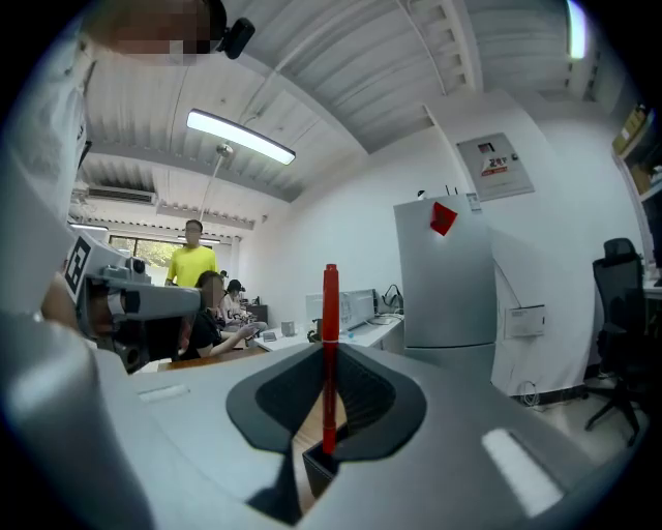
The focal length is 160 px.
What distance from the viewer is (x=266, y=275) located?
10.622 feet

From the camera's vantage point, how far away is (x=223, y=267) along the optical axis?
14.510ft

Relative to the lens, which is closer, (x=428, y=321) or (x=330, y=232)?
(x=428, y=321)

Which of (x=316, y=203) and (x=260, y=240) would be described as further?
(x=260, y=240)

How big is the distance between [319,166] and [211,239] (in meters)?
3.704

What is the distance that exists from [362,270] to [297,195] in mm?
1937

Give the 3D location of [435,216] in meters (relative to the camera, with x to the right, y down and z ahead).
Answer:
(0.575, -0.259, 0.759)

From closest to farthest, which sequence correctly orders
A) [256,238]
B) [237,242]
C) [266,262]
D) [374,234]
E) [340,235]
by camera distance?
[374,234]
[340,235]
[266,262]
[256,238]
[237,242]

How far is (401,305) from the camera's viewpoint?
133.1 centimetres

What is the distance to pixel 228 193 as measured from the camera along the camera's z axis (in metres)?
2.527

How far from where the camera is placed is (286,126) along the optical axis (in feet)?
4.782

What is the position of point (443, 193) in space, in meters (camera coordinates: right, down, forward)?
(1.052, -0.670, 1.232)

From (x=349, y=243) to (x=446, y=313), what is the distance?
1374 millimetres

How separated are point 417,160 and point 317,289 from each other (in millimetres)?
2042

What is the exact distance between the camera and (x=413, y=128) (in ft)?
4.656

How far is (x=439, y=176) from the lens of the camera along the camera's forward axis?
1.252 metres

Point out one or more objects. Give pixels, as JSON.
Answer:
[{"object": "red marker", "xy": [329, 341]}, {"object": "black holder", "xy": [309, 471]}]

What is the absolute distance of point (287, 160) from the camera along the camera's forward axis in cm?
156.0
